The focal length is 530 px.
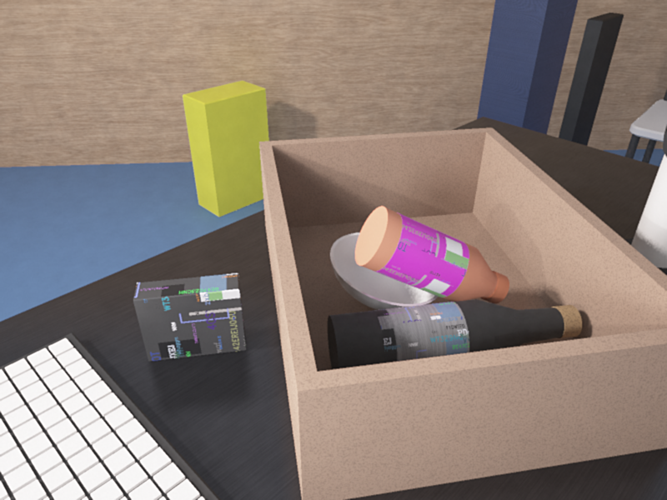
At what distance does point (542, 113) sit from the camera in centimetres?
262.9

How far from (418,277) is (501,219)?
23.6cm

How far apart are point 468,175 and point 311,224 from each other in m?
0.22

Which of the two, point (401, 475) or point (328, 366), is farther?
point (328, 366)

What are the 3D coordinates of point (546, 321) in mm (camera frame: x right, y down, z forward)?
(195, 65, 489)

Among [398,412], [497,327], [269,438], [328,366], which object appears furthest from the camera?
[328,366]

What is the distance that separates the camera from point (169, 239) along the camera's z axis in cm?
207.7

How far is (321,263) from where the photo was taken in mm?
638

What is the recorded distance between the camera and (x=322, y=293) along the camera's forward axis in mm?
590

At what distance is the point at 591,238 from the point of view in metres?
0.49

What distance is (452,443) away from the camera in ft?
1.23

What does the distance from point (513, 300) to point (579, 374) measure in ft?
0.74

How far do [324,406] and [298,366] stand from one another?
29 millimetres

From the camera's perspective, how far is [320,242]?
67.7 centimetres

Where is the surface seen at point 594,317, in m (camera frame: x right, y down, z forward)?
(0.241, 0.063, 0.495)

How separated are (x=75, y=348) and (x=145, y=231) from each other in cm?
171.3

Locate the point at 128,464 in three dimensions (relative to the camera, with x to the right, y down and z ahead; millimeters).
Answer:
(-151, 159, 395)

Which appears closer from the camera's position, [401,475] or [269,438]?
[401,475]

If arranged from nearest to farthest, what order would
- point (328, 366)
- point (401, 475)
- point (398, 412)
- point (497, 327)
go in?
point (398, 412) < point (401, 475) < point (497, 327) < point (328, 366)

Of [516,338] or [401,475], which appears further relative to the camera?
[516,338]

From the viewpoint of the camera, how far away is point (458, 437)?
1.226ft

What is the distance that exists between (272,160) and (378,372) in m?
0.34

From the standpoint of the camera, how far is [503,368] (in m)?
0.34
